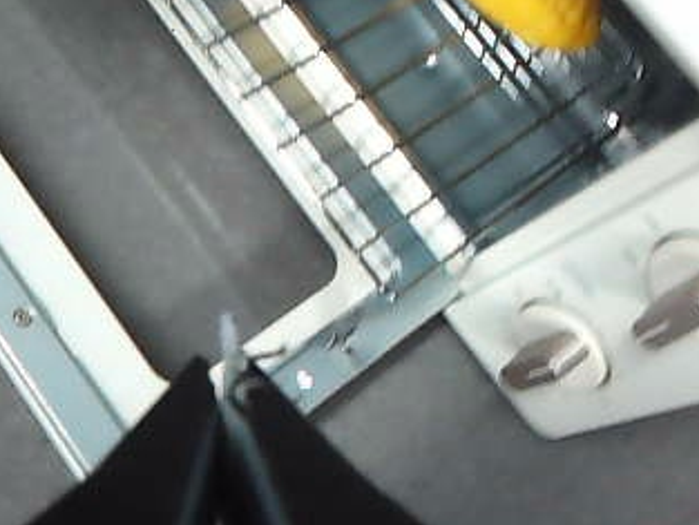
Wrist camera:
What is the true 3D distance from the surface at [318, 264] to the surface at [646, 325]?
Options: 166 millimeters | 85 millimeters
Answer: 166 millimeters
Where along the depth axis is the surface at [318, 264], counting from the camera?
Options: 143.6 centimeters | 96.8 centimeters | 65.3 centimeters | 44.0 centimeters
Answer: 44.0 centimeters
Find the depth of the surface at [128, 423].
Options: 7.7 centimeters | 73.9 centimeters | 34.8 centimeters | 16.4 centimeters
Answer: 34.8 centimeters
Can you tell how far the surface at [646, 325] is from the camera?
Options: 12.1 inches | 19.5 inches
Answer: 12.1 inches
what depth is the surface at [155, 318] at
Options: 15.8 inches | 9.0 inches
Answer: 15.8 inches
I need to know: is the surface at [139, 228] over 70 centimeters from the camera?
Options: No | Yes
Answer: No
